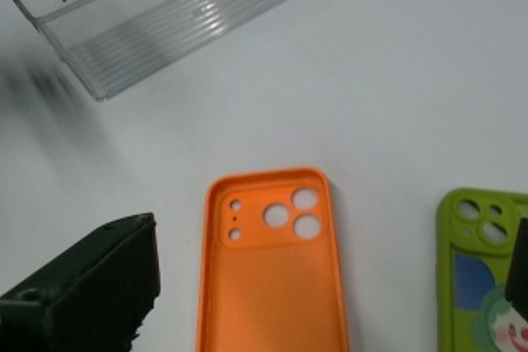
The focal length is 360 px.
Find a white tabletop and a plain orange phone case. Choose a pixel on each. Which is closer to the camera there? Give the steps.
White tabletop: pixel (442, 99), depth ≈ 26.0 cm
Plain orange phone case: pixel (273, 290), depth ≈ 19.8 cm
Comparison: 19.8 < 26.0
Closer to the camera: plain orange phone case
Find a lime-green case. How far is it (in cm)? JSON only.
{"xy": [489, 304], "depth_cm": 17.3}
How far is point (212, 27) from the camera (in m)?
0.340
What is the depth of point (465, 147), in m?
0.235
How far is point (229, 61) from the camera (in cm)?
31.0
